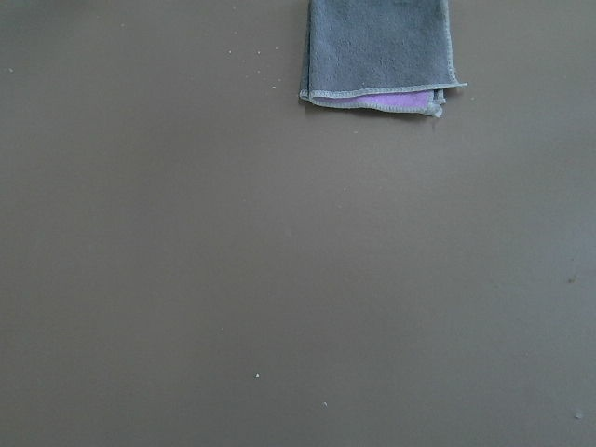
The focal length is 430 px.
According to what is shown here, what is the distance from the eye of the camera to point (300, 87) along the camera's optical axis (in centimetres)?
37.8

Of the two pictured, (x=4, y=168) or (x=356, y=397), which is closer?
(x=356, y=397)

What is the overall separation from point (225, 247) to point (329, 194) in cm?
9.4

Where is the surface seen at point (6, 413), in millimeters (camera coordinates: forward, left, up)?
(315, 215, -141)

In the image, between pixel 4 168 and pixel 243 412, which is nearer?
pixel 243 412

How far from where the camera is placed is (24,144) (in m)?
0.38

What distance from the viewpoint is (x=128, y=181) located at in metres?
0.36

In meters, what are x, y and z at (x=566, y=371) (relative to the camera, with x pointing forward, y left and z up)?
(0.302, -0.189, -0.105)

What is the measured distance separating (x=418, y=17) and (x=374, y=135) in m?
0.12

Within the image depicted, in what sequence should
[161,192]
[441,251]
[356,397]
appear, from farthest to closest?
1. [161,192]
2. [441,251]
3. [356,397]

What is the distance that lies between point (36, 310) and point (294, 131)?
0.826 ft

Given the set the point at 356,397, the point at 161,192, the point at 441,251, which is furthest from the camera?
the point at 161,192

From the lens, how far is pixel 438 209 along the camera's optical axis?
342mm

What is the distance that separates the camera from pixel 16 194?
367mm

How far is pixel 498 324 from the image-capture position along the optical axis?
314 millimetres

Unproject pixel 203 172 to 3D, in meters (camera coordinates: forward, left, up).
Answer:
(0.363, 0.081, 0.042)

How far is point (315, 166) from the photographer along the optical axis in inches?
14.15

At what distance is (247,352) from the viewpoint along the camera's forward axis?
1.044 feet

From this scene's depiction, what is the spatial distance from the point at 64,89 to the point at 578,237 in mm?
455

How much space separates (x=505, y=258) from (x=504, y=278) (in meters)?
0.02

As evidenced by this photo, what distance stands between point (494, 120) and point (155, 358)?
332mm

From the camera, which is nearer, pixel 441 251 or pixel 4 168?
pixel 441 251

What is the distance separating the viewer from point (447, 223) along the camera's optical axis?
1.111 ft
